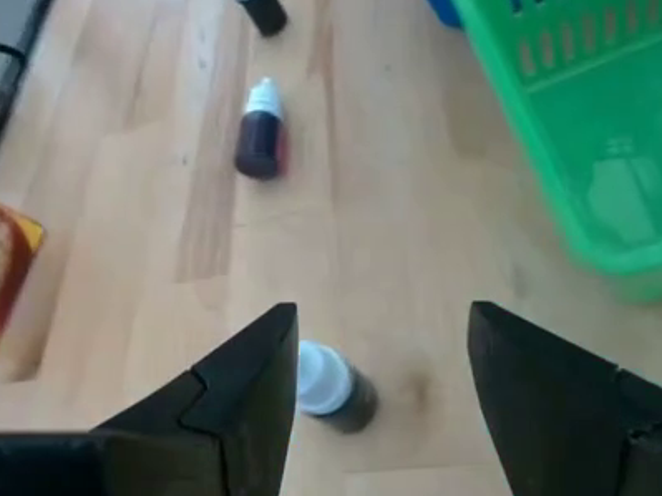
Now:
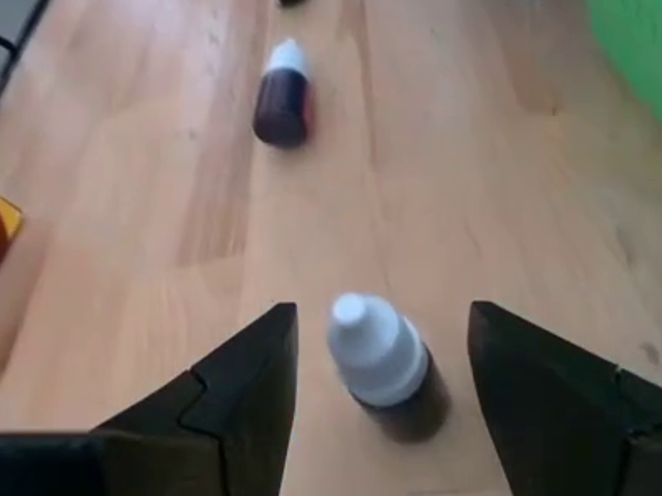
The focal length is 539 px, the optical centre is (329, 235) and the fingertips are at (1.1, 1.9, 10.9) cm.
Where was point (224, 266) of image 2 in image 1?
[213, 284]
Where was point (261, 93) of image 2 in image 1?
[241, 133]
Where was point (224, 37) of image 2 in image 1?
[212, 62]
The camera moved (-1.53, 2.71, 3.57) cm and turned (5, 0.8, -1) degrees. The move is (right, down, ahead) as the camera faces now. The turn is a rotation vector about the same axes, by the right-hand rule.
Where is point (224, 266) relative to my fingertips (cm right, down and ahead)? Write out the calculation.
In image 1: (213, 284)
Lens distortion: small
With the camera's turn undone = (213, 284) rotated by (-5, -0.8, 1) degrees = (202, 330)
Disparity in y = 330 - 266 = 64 px
Pixels from centre = 330 - 235 = 95 px
Depth = (focal length * move down - pixels from centre * move ahead) / disparity = (539 * 2.71 - 95 * 3.57) / 64 = (1460.69 - 339.15) / 64 = 1121.54 / 64 = 17.5 cm
Right of the camera = (x - centre x) * depth / focal length = (224 - 329) * 17.5 / 539 = -3.4 cm
Down from the camera = (y - centre y) * depth / focal length = (266 - 235) * 17.5 / 539 = 1.0 cm
From the fingertips = (right, down, depth) - fingertips = (-3.4, 1.0, 17.5) - (1.1, 1.9, 10.9) = (-4.5, -0.9, 6.6) cm
Is that point where the fingertips would close? no
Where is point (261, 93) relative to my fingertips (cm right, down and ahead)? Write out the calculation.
In image 1: (241, 133)
Lens distortion: small
With the camera's turn undone = (241, 133) rotated by (-5, -0.8, 1) degrees = (236, 179)
Disparity in y = 179 - 93 = 86 px
Pixels from centre = 179 - 235 = -56 px
Depth = (focal length * move down - pixels from centre * move ahead) / disparity = (539 * 2.71 - (-56) * 3.57) / 86 = (1460.69 - (-199.92)) / 86 = 1660.61 / 86 = 19.3 cm
Right of the camera = (x - centre x) * depth / focal length = (261 - 329) * 19.3 / 539 = -2.4 cm
Down from the camera = (y - centre y) * depth / focal length = (93 - 235) * 19.3 / 539 = -5.1 cm
From the fingertips = (right, down, depth) - fingertips = (-2.4, -5.1, 19.3) - (1.1, 1.9, 10.9) = (-3.5, -7.0, 8.4) cm
Is that point where the fingertips would close? no
